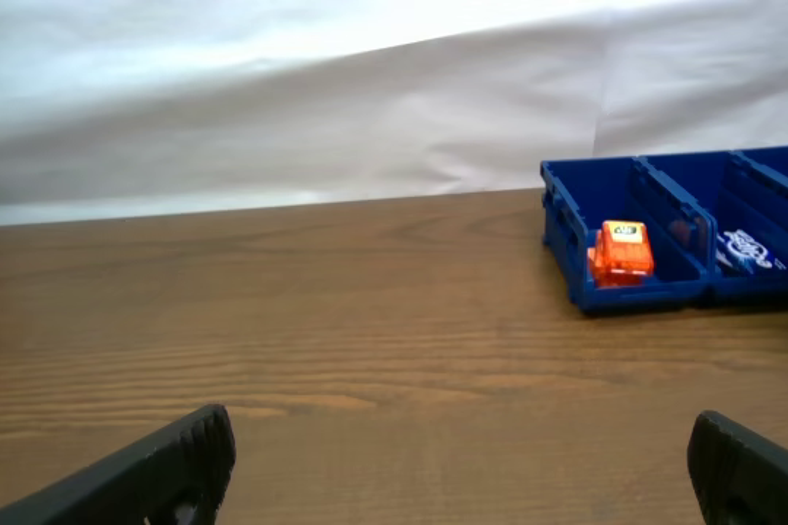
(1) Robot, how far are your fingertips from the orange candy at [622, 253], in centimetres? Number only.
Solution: 33.4
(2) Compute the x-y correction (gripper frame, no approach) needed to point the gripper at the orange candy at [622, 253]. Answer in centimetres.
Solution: 12.4 right; 9.4 down
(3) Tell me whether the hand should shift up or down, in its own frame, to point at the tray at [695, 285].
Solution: down
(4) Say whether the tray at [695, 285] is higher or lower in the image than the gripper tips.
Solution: higher
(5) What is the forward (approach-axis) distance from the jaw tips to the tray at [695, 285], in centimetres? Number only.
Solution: 26.1
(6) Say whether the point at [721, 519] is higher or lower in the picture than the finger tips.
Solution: lower
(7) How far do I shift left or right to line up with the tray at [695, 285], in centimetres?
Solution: 17.3 right
